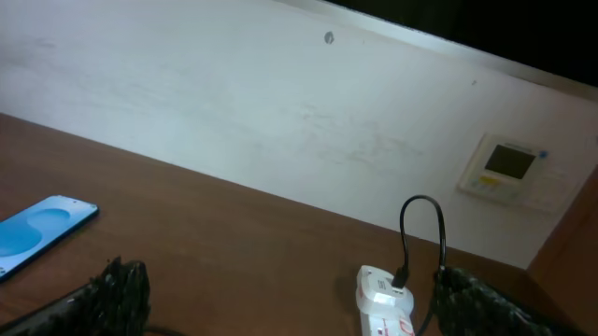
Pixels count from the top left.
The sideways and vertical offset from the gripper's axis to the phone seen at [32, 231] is 33 cm left and 16 cm down.
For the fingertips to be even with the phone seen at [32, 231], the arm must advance 23 cm.
